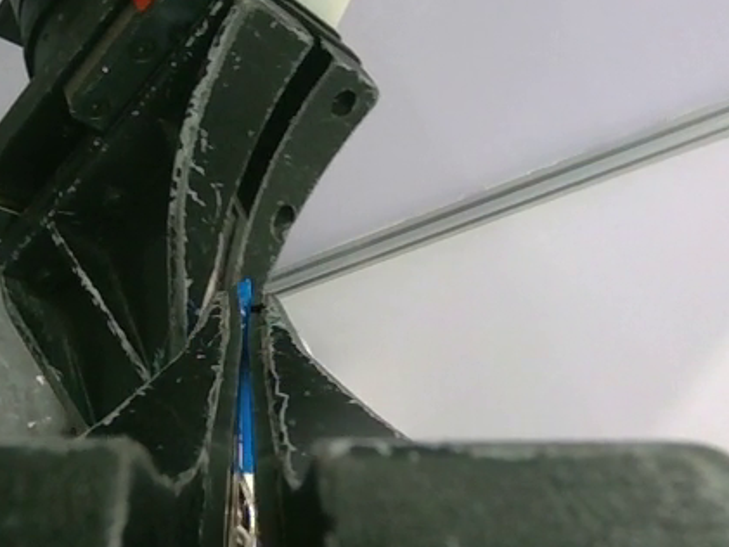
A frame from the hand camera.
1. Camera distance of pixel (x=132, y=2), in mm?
158 millimeters
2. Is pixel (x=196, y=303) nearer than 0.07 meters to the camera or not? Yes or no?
no
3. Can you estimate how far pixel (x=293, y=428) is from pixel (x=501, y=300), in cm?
87.3 centimeters
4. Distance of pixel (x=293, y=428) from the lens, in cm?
8.2 centimeters
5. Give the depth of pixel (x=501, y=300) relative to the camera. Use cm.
93.9 centimeters
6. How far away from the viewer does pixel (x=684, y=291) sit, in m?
0.860 meters
